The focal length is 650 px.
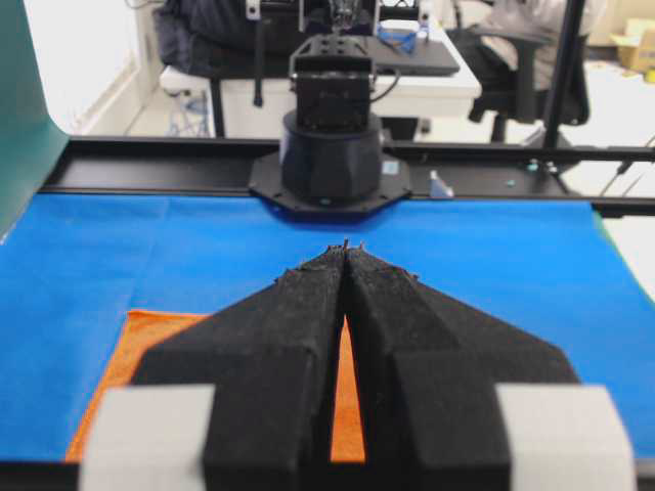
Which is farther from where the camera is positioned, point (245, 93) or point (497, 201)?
point (245, 93)

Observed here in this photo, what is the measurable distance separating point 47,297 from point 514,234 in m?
0.53

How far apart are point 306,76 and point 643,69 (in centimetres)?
394.0

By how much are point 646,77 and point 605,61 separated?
0.28 meters

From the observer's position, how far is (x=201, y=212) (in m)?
0.82

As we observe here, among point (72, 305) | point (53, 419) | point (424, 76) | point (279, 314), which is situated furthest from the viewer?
point (424, 76)

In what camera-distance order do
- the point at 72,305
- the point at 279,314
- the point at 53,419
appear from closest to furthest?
1. the point at 279,314
2. the point at 53,419
3. the point at 72,305

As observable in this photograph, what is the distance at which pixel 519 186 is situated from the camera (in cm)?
89.5

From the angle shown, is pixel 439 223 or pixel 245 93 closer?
pixel 439 223

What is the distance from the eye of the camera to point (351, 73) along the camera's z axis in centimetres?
72.9

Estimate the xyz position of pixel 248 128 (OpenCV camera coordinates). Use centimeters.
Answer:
(-18.8, -31.5, 181.6)

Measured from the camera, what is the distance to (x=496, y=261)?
2.390ft

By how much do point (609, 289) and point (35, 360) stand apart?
568 mm

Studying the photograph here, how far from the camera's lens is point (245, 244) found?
0.75 meters

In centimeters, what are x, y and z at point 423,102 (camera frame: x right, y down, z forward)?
(25.3, -32.7, 153.3)

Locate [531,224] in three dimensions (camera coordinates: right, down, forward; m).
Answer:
(0.266, -0.021, 0.802)

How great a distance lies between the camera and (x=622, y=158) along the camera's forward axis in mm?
945

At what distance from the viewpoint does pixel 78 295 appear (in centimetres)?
66.2

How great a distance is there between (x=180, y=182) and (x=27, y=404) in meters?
0.42

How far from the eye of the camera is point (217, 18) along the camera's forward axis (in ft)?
5.26

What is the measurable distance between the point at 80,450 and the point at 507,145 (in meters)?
0.74

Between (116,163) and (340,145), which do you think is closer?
(340,145)

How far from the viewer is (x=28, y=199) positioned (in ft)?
2.73
